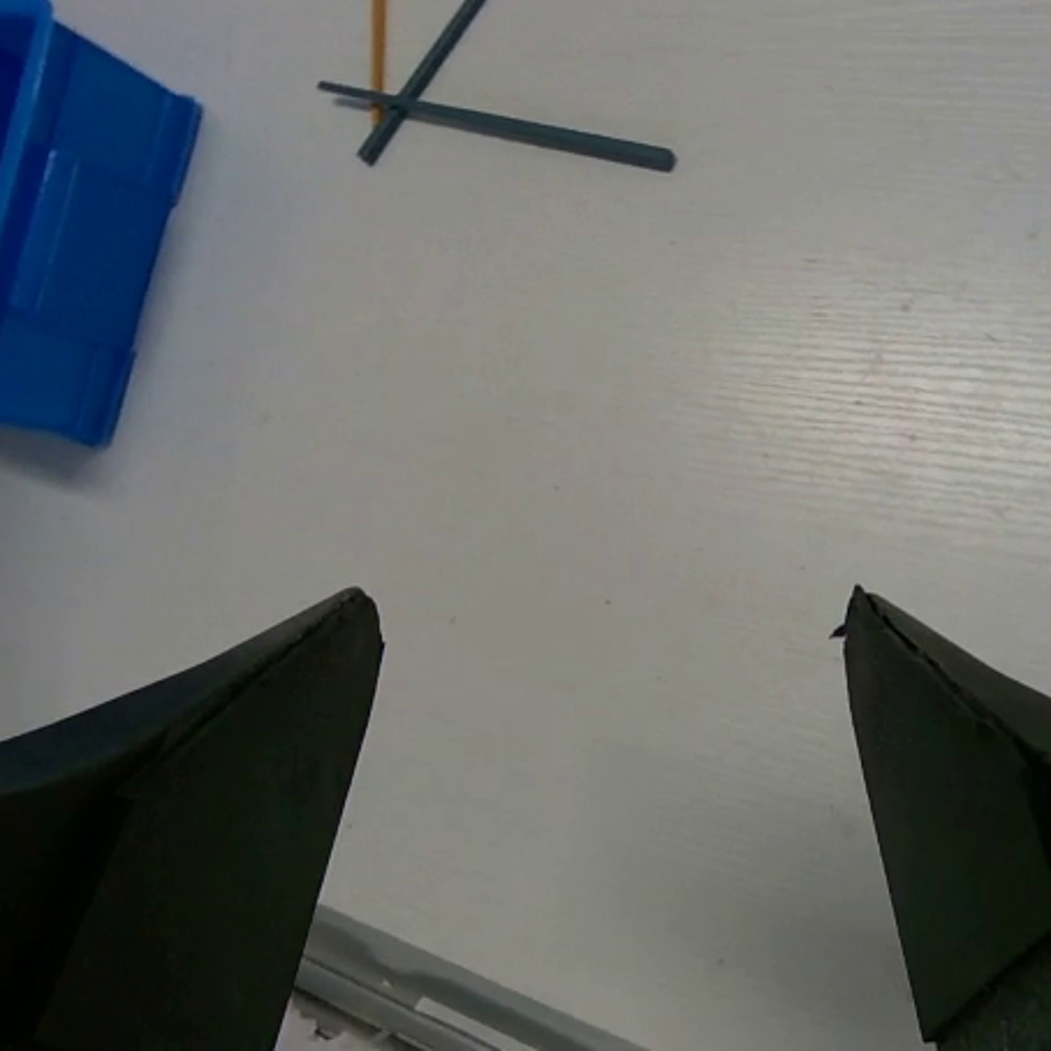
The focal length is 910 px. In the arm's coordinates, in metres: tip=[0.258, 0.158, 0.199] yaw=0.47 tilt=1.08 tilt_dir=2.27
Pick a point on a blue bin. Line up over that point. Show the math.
Blue bin: at (49, 153)
Spot straight below the gripper: (840, 631)
Error right in the picture ≈ -0.334 m
Error up in the picture ≈ 0.213 m
Picture right, in the arm's axes = (cos(yaw), sin(yaw)) = (cos(0.47), sin(0.47)) = (0.892, 0.453)
Picture up, in the arm's axes = (-sin(yaw), cos(yaw)) = (-0.453, 0.892)
Move = error right × picture right + error up × picture up = -0.334 × (0.892, 0.453) + 0.213 × (-0.453, 0.892) = (-0.394, 0.039) m
Goal = tip + move = (0.258, 0.158) + (-0.394, 0.039) = (-0.136, 0.197) m
Distance to move = √((-0.394)² + 0.039²) = 0.396 m
Lined up already (within 0.02 m)? 0.396 ≥ 0.02, so no
